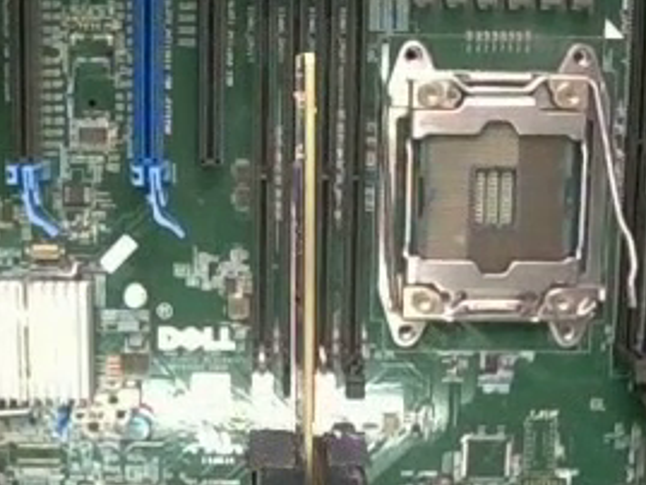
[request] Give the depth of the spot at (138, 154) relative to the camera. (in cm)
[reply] 30.4
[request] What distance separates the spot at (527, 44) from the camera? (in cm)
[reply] 31.7
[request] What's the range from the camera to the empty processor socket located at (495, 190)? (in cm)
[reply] 32.2
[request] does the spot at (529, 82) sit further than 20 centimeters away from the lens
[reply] yes
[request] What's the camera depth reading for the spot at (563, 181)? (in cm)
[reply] 32.4
